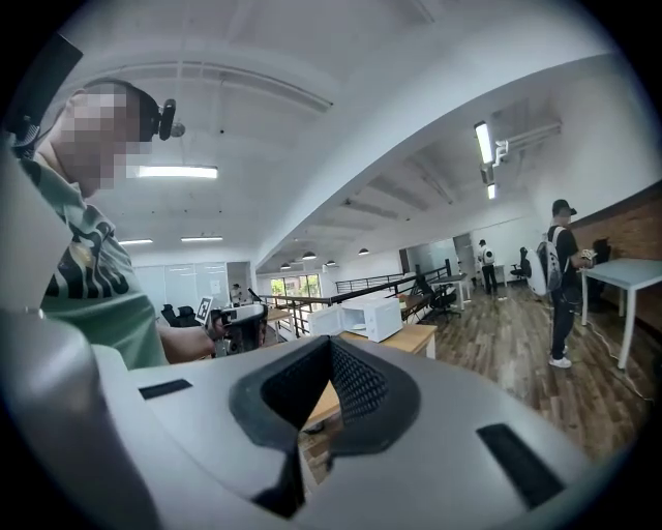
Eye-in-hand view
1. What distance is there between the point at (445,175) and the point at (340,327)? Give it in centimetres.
462 centimetres
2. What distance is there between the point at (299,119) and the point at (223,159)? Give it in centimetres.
161 centimetres
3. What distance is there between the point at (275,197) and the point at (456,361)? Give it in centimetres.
431 centimetres
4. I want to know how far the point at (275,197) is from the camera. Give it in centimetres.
328 centimetres
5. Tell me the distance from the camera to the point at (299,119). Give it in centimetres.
189 centimetres
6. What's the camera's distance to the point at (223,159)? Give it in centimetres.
229 centimetres
